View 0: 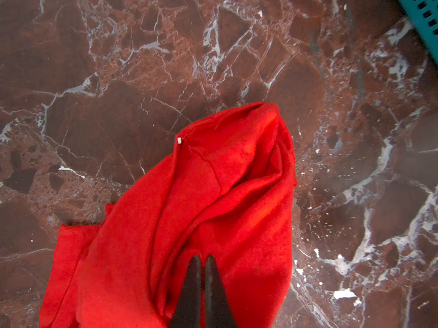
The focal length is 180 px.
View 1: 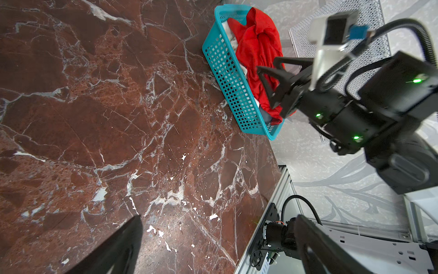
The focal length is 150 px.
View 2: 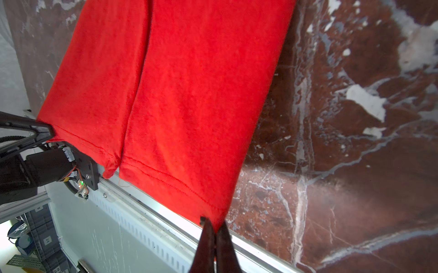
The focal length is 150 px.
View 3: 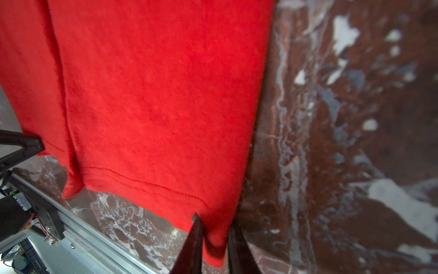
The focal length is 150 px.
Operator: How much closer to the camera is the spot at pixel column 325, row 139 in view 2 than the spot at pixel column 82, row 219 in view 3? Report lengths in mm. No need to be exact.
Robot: 102 millimetres.
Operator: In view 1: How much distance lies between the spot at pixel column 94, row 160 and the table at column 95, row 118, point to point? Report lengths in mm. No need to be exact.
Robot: 61 millimetres.
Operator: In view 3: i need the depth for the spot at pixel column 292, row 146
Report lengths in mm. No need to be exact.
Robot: 65 millimetres.
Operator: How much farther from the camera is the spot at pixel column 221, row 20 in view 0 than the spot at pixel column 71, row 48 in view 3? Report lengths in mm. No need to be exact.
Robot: 107 millimetres.
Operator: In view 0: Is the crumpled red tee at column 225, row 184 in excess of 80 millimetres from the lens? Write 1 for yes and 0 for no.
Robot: 1
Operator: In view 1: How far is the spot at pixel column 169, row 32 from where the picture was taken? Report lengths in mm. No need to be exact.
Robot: 377 millimetres.
